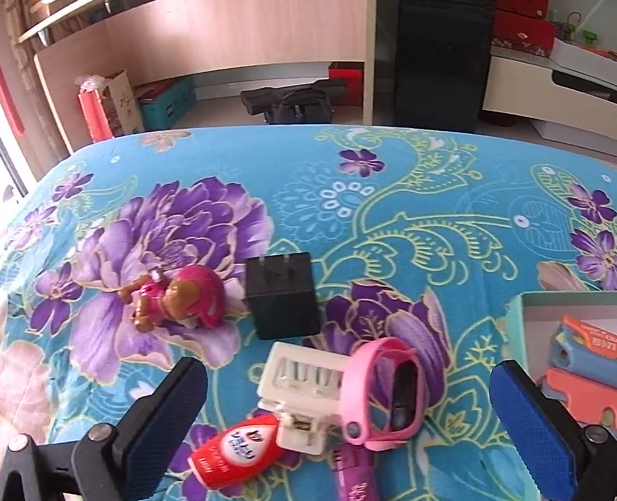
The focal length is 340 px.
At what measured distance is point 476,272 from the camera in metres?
0.225

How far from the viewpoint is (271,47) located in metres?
1.213

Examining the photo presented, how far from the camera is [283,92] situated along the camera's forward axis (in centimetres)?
117.7

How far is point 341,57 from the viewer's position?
120.6 centimetres

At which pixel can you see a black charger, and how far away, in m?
(282,294), 0.174 m

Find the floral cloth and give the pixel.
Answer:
(395,214)

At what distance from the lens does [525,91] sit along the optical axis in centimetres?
97.9

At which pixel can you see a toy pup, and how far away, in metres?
(177,300), 0.193 metres

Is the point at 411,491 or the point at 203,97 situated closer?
the point at 411,491

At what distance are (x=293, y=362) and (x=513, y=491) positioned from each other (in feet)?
0.468

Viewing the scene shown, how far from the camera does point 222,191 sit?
31.1cm

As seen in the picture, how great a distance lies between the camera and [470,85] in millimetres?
1020

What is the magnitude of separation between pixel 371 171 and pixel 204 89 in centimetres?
156.0

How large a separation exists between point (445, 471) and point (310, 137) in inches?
12.97

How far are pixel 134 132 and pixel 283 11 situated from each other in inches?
30.86

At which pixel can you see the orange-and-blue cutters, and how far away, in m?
[597,369], 0.136 m

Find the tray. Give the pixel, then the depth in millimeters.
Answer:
[517,330], 166 millimeters

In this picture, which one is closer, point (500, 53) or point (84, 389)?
point (84, 389)

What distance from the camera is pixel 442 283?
22.3cm

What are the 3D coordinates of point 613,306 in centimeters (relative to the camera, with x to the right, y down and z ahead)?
(21.9, 4.0, 16.9)

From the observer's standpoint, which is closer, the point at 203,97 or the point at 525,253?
the point at 525,253

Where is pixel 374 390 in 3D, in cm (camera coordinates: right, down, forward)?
(3.7, 8.1, 18.1)
